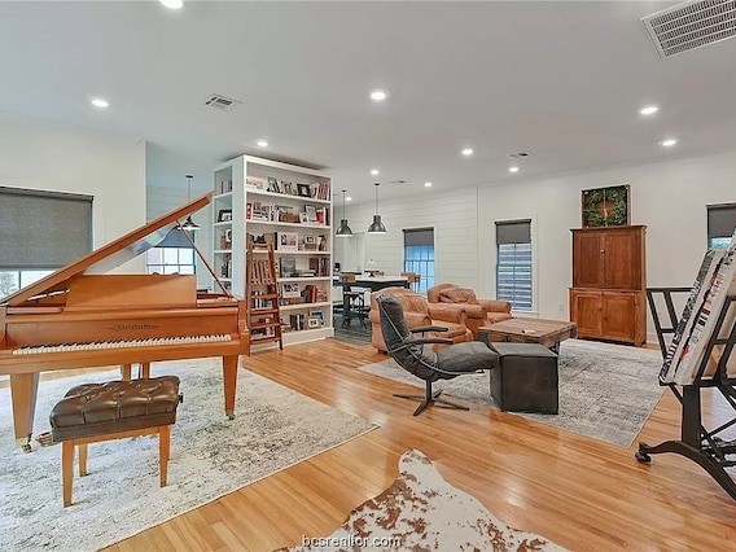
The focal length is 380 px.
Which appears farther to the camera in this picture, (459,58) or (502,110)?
(502,110)

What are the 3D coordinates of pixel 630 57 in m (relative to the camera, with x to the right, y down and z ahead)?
(2.01, -1.68, 3.00)

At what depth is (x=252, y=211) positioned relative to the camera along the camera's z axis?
5.39 metres

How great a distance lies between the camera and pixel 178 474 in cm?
217

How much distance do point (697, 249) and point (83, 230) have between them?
8385mm

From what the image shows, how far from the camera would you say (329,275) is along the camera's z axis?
21.3ft

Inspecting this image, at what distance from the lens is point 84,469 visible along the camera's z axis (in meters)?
2.13

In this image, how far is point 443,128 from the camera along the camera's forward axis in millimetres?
4566

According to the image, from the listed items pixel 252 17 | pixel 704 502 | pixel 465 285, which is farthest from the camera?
pixel 465 285

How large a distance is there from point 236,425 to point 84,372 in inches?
99.8

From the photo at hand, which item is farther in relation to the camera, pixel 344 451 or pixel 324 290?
pixel 324 290

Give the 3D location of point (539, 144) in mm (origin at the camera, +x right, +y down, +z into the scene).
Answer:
(2311, -1783, 5234)

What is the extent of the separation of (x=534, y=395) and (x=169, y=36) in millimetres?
3895

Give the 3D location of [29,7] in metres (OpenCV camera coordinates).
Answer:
(-2.11, -1.67, 2.25)

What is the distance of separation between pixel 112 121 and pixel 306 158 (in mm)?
2546

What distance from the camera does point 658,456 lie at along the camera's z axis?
2.53 metres

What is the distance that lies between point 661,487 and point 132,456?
123 inches

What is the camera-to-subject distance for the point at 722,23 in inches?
103

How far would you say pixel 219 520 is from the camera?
5.96ft

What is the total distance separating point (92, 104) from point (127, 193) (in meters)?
1.26

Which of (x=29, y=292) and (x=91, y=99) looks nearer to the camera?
(x=29, y=292)

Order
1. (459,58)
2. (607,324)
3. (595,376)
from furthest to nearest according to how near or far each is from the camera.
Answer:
(607,324) > (595,376) > (459,58)

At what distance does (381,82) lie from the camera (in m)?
3.32
